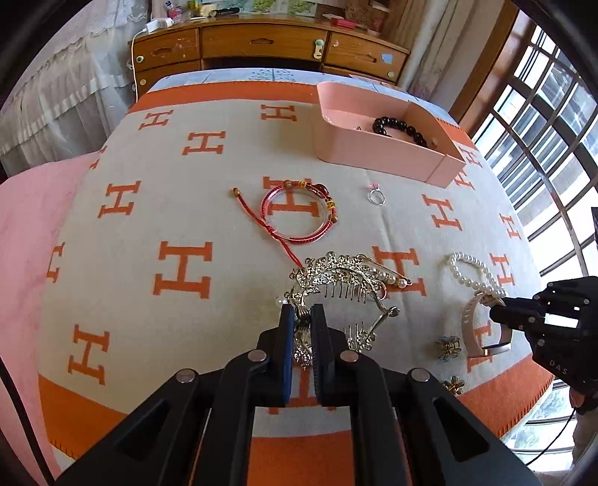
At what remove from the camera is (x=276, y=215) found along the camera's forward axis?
18.8 centimetres

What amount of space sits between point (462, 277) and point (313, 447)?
7.89 inches

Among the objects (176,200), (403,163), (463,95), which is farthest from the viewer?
(463,95)

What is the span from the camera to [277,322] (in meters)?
0.151

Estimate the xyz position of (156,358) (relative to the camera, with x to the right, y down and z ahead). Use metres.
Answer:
(-0.098, 0.073, 0.125)

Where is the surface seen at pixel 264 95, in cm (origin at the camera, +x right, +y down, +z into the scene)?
(-5.0, -23.8, 28.3)

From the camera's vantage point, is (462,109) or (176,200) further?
(462,109)

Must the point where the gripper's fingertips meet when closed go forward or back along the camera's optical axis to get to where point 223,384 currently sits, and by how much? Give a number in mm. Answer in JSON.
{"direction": "back", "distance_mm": 70}

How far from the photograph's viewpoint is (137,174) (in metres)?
0.190

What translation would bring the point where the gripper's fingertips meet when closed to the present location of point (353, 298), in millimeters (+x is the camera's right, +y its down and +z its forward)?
(40, -3, 30)

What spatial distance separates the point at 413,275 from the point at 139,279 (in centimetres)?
22.4

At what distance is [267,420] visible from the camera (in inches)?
4.72

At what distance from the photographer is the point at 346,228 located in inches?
7.55

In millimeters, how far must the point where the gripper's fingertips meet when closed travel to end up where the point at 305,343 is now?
21

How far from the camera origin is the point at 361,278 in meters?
0.149

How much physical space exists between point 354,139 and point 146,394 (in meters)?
0.275

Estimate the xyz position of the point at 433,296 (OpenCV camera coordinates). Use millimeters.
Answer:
(120, 38, 175)

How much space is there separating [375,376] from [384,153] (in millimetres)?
214

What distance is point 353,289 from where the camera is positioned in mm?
157

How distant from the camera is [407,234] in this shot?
19.9cm

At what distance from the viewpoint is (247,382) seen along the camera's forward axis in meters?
0.064

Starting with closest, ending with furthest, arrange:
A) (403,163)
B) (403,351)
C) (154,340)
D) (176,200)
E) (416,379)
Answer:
(416,379) < (154,340) < (403,351) < (176,200) < (403,163)

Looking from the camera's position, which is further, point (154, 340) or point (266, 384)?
point (154, 340)

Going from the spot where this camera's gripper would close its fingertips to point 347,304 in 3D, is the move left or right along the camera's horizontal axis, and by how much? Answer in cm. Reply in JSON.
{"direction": "right", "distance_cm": 3.6}

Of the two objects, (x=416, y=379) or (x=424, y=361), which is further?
(x=424, y=361)

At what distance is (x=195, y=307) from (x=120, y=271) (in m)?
0.077
